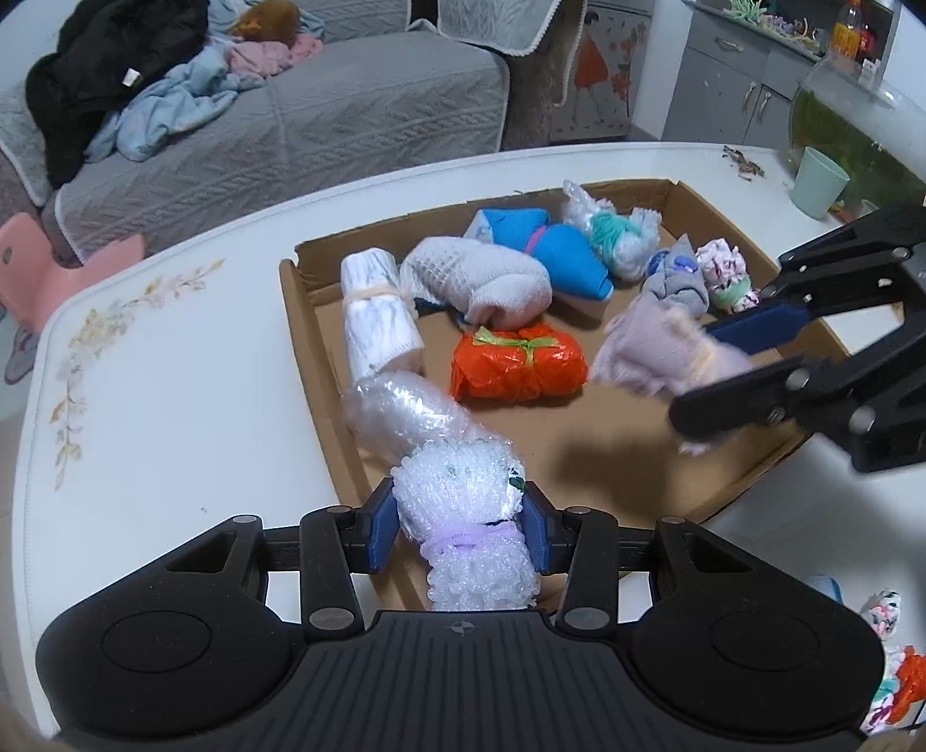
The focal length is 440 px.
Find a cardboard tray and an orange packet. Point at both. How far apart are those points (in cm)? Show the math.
Cardboard tray: at (666, 200), depth: about 28.9 cm
Orange packet: at (518, 368), depth: about 20.0 cm
Difference across the image: about 20.2 cm
Depth difference = 28.9 - 20.0 = 8.9 cm
Straight-line distance = sqrt(difference across the image^2 + depth difference^2) = sqrt(20.2^2 + 8.9^2) = 22.1 cm
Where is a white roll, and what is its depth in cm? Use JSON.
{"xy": [379, 316], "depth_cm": 19.8}
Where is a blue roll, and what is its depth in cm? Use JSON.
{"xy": [556, 255], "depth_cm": 22.4}
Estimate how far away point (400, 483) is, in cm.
13.6
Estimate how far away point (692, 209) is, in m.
0.27
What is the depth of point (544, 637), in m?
0.06
